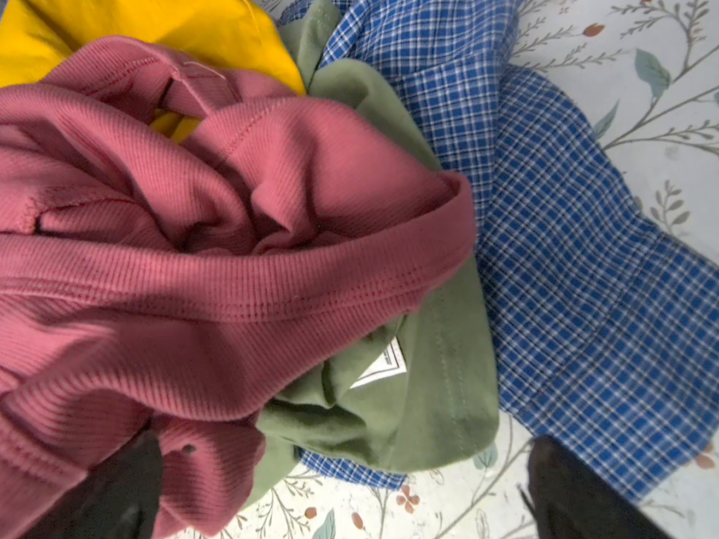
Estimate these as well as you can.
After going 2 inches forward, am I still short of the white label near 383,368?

Yes

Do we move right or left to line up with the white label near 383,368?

Right

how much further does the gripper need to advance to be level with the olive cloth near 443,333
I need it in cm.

6.5 centimetres

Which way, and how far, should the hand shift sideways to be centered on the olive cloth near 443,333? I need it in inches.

Right: 1.7 inches

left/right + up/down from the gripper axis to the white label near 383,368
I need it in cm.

Right: 2.0 centimetres / down: 4.9 centimetres

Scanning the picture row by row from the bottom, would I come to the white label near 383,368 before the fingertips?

No

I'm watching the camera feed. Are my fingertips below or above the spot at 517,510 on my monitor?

Above

